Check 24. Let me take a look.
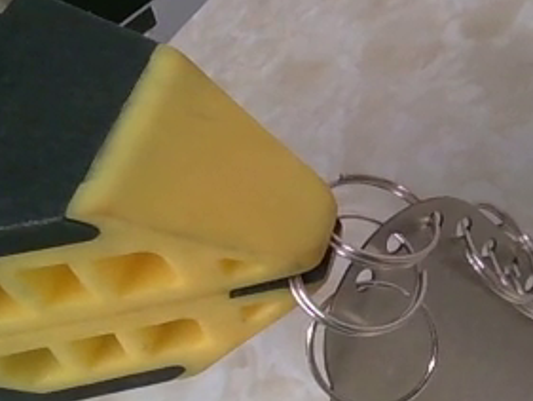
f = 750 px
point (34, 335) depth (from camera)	12.4 cm.
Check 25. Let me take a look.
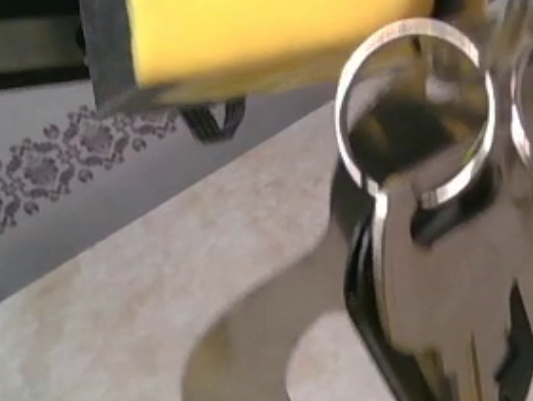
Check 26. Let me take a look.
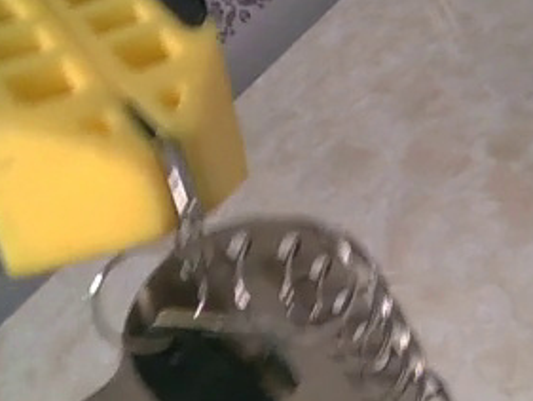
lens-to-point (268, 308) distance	13.7 cm.
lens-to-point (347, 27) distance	79.2 cm.
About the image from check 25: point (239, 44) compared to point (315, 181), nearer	Point (239, 44).
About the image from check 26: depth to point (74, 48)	14.0 cm.
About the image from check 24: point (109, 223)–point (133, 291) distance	1.7 cm.
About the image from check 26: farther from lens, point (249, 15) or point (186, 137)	Point (249, 15).
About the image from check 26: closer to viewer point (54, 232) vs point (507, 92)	Point (54, 232).
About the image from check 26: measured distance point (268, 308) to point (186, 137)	3.5 cm.
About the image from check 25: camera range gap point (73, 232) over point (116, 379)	20.1 cm.
